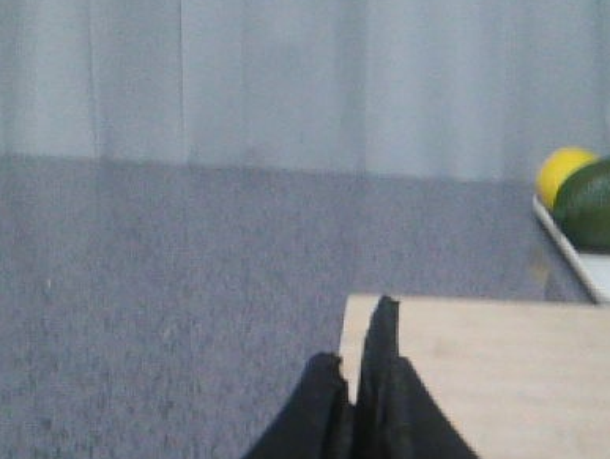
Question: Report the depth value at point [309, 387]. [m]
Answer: 0.111m or so.

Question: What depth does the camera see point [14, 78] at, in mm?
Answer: Maybe 791mm.

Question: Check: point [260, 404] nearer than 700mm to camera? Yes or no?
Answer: Yes

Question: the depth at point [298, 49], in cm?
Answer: Estimated at 75.6cm.

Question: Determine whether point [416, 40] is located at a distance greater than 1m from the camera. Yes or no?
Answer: No

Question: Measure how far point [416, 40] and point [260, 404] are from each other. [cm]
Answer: About 49.5cm, straight-line.

